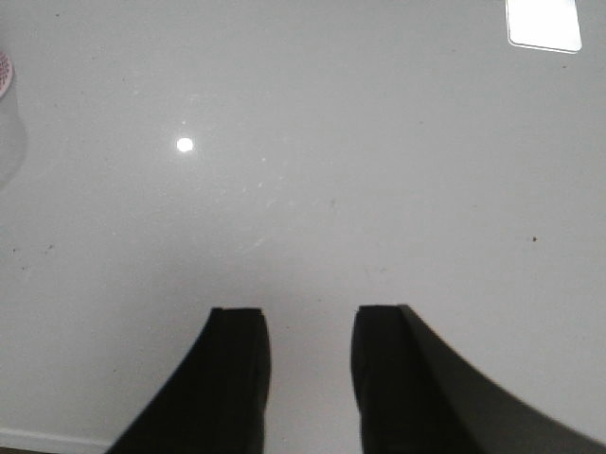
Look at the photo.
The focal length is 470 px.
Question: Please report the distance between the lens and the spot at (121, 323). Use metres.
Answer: 0.308 m.

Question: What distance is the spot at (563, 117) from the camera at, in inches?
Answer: 15.4 in.

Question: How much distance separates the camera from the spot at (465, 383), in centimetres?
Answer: 7.6 cm.

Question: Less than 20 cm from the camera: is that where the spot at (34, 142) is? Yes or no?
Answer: No.

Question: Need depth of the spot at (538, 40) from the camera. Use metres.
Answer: 0.426 m.

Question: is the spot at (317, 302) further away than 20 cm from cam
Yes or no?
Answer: Yes.

